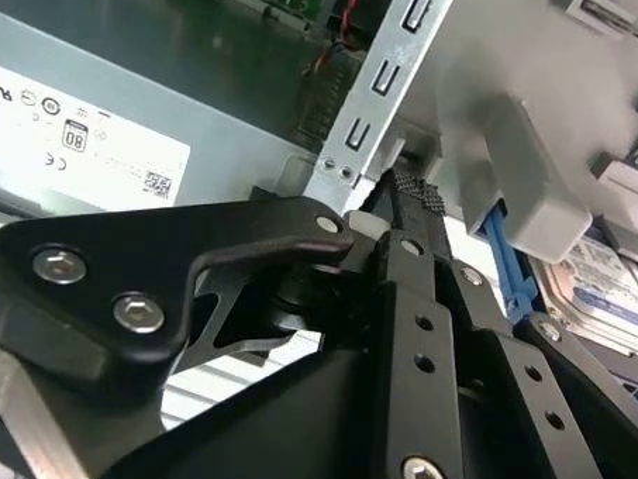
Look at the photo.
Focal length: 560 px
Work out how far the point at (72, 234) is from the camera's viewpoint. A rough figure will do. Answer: 8 centimetres from the camera.
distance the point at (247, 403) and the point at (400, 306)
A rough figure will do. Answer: I'd say 3 centimetres.
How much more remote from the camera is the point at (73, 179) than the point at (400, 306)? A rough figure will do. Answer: 14 centimetres farther.
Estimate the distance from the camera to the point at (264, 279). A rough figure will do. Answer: It's roughly 11 centimetres from the lens.
